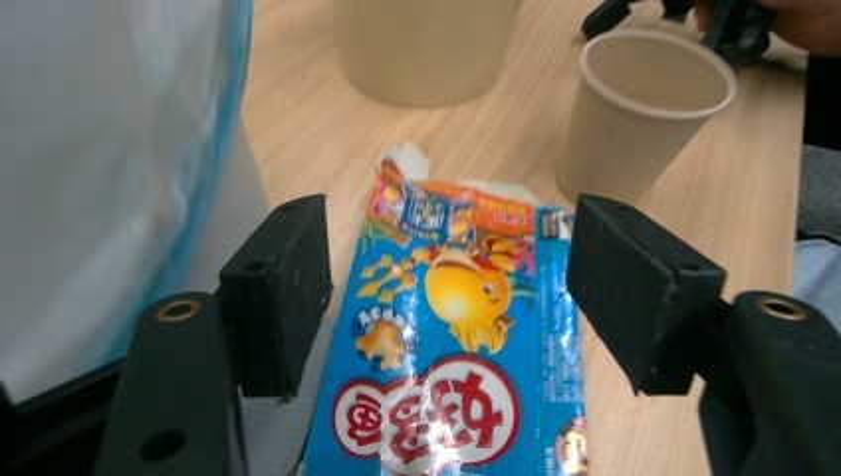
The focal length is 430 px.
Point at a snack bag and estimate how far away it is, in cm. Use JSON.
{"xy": [451, 399], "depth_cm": 17.5}
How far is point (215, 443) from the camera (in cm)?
4.8
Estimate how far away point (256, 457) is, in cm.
15.2
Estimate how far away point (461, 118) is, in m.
0.317
